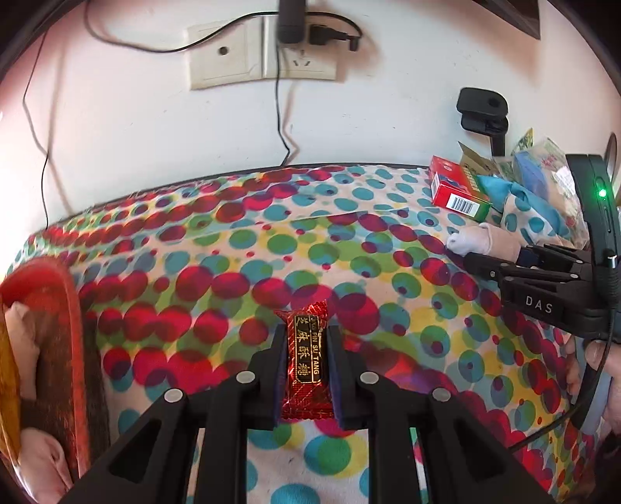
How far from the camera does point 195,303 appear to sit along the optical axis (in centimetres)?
15.4

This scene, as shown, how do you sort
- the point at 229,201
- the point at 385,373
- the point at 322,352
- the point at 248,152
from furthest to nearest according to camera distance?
the point at 248,152, the point at 229,201, the point at 385,373, the point at 322,352

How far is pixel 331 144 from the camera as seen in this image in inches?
11.37

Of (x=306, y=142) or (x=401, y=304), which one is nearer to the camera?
(x=401, y=304)

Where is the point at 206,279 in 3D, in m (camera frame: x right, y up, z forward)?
(-0.075, -0.009, 0.168)

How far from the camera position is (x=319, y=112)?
0.25m

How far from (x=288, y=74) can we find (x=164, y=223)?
0.21 meters

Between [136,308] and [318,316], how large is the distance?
0.455 feet

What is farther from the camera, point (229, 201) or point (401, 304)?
point (229, 201)

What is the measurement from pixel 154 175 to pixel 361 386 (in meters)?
0.34

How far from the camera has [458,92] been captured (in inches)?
9.14

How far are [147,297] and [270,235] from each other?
0.379 ft

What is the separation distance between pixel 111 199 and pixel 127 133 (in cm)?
10.8

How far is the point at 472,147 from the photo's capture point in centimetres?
31.5

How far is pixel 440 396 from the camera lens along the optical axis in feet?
0.20

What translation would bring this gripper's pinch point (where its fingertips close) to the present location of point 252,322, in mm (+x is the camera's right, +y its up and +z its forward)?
(-34, -1, 17)

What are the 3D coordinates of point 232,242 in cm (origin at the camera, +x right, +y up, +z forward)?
(-6.2, 2.1, 19.5)

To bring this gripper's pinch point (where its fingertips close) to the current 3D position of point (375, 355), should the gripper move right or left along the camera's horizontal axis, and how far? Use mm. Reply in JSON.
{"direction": "right", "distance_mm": 43}

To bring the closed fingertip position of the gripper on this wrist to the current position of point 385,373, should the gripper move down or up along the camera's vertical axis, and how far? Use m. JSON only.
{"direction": "down", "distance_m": 0.029}

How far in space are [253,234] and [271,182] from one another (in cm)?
9.0

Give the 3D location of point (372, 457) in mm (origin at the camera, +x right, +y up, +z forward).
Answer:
(17, -50, 46)

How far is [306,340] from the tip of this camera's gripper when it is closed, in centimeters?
2.2

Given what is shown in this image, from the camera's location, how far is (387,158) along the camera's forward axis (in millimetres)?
316

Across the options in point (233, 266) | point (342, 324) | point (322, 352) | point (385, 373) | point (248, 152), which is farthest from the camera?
point (248, 152)

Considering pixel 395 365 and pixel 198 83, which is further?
pixel 198 83

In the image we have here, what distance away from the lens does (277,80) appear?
0.21m

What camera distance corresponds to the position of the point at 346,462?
0.09 meters
